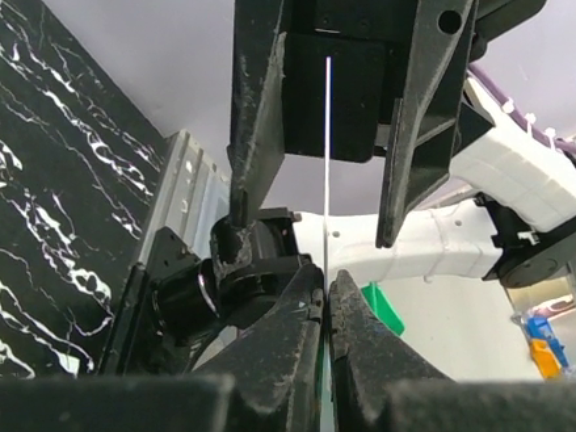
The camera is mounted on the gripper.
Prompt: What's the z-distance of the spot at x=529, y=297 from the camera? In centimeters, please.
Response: 277.3 cm

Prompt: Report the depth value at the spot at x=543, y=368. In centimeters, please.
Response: 242.8 cm

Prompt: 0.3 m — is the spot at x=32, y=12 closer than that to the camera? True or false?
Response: false

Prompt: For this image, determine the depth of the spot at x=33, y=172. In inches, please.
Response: 18.9 in

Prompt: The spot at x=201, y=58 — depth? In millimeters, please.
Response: 682 mm

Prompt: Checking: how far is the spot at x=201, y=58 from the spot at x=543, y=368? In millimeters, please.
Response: 2307 mm

